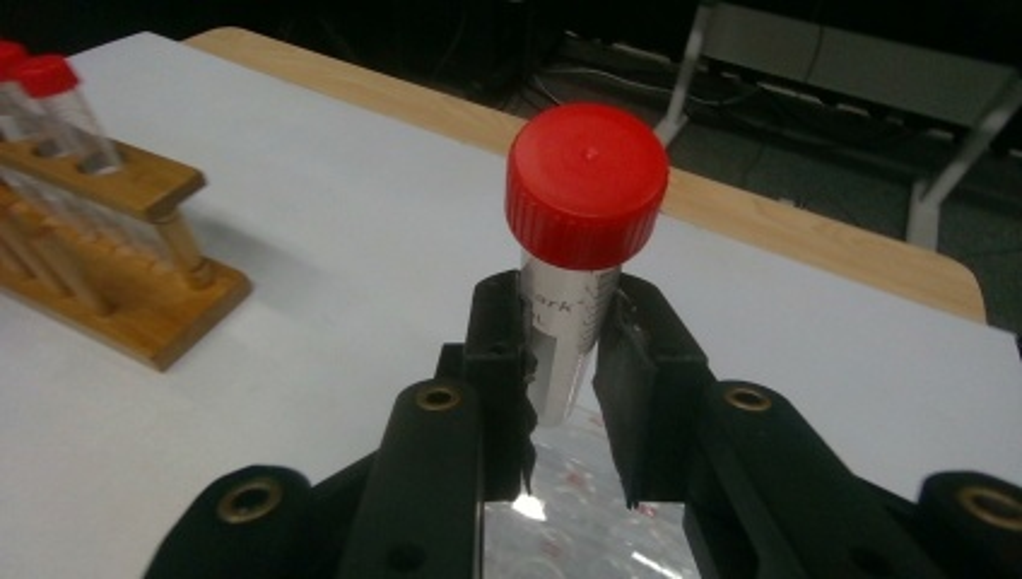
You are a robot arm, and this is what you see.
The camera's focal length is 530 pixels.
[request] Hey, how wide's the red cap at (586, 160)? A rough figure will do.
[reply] Best guess: 16 millimetres.
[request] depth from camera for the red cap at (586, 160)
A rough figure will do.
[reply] About 55 millimetres.
